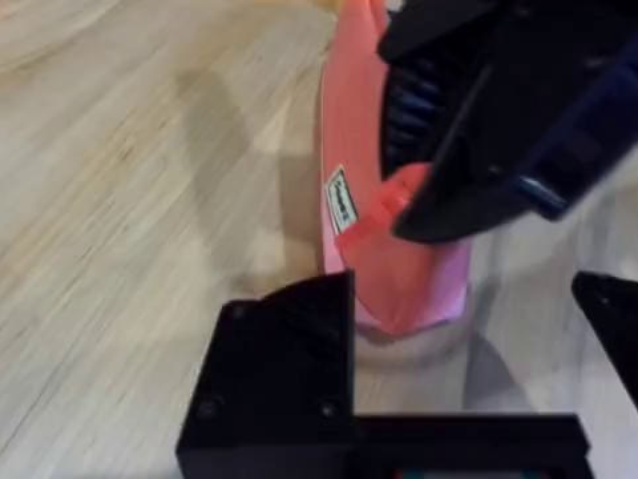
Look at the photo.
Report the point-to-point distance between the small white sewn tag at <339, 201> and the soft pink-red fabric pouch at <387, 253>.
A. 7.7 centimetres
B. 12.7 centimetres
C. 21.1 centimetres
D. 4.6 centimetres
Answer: D
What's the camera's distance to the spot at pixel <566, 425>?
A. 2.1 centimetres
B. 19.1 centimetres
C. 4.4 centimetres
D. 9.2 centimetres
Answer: D
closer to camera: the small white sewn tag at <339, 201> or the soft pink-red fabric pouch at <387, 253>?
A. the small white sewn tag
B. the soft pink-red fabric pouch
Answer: B
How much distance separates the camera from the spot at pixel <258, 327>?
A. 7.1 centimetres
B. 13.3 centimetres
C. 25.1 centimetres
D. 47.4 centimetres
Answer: B
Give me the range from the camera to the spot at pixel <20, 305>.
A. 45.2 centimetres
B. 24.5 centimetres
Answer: B
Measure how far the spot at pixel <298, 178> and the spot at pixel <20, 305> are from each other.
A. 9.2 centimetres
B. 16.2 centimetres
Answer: B
